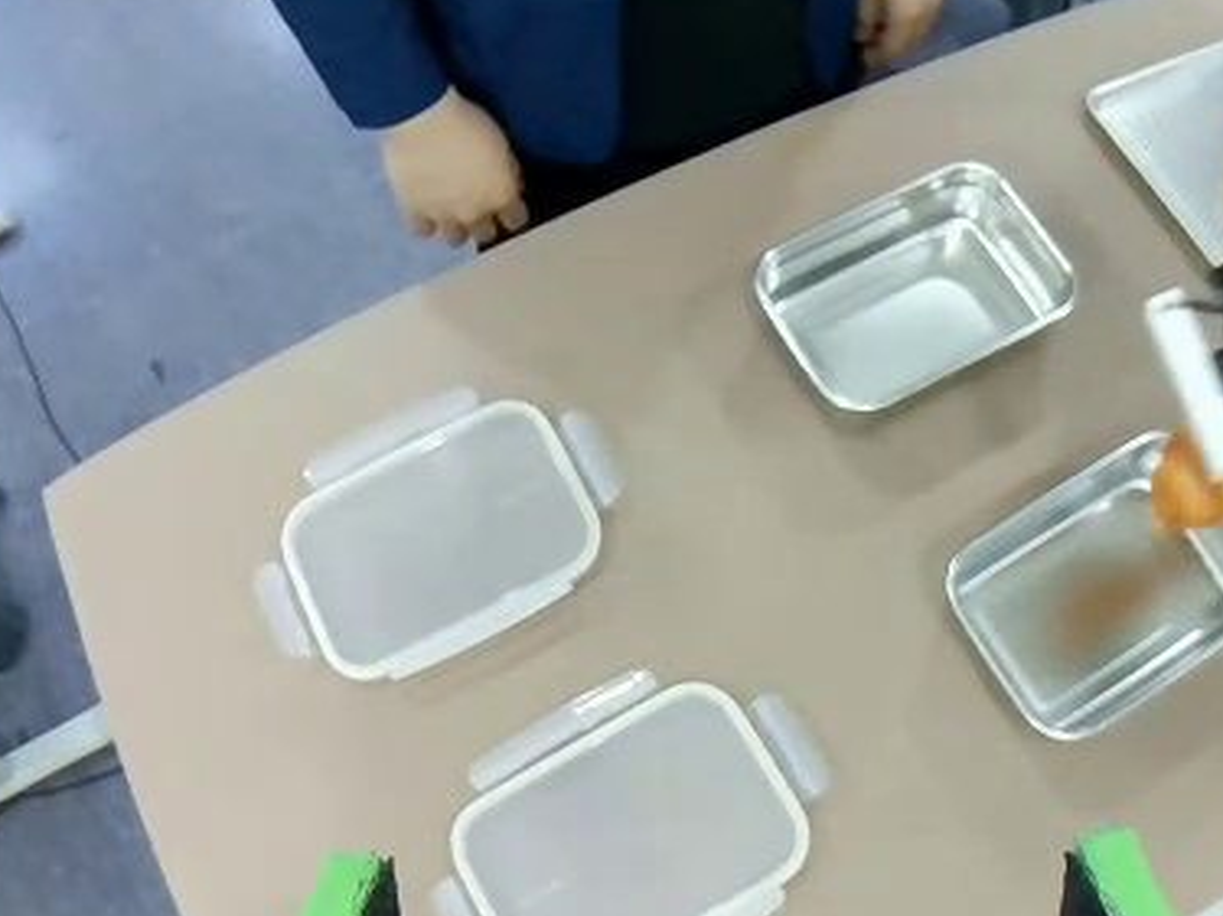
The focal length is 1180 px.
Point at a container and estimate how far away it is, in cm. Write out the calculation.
Location: (934, 275)
Edge pixels: (790, 350), (1039, 221)
Apparent size = sqrt((1039 - 790)^2 + (350 - 221)^2) = 280 px
Actual size: about 18.3 cm
Depth = focal length * actual size / apparent size = 1180 * 18.3 / 280 = 77.1 cm
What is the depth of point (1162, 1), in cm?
86.0
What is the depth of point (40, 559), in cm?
166.8
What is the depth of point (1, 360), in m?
1.767
